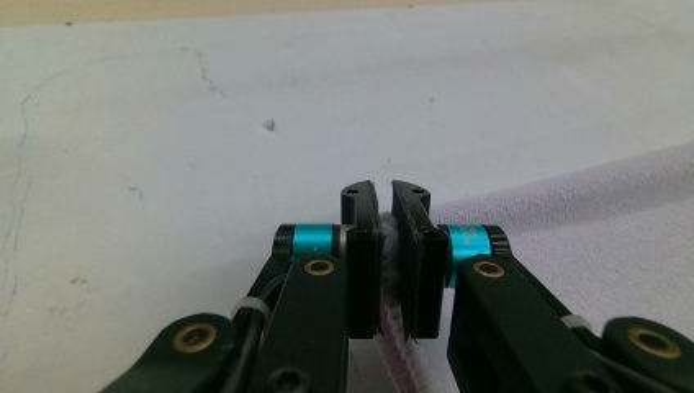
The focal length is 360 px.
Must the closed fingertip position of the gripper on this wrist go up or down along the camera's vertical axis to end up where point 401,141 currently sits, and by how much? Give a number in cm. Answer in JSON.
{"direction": "up", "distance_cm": 3.1}

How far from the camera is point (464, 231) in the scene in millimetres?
84

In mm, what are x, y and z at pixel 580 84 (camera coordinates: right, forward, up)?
(141, 211, 67)

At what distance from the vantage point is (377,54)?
0.200 meters

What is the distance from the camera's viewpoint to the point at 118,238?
0.117m

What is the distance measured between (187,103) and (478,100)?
0.474ft

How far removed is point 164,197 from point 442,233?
100 millimetres

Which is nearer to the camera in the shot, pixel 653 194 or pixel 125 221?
pixel 125 221

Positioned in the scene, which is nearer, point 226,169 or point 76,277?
point 76,277

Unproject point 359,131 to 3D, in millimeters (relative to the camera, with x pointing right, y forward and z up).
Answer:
(6, 161, 29)

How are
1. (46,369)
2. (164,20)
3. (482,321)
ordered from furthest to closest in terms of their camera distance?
(164,20)
(46,369)
(482,321)

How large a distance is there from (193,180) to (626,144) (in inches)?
8.27

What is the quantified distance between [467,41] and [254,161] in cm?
16.1

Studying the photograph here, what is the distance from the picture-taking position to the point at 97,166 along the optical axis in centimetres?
13.2

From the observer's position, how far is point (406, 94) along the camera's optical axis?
18.2 cm

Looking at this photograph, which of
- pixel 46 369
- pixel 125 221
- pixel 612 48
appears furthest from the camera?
pixel 612 48

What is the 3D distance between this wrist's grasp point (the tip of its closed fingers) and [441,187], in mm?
47

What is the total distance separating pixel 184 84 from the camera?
164mm

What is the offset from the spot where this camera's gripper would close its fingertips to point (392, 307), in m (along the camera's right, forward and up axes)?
(0.001, -0.022, -0.022)

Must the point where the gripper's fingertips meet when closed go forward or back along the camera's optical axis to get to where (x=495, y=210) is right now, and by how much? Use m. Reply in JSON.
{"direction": "forward", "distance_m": 0.022}

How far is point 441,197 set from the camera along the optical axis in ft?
0.454

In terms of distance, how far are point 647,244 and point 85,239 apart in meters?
0.212

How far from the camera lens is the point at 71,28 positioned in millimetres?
178

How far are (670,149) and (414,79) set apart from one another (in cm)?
13.9

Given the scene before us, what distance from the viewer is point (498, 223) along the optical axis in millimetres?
131

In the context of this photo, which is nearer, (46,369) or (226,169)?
(46,369)

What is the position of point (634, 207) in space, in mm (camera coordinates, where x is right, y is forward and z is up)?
(129, 157, -5)
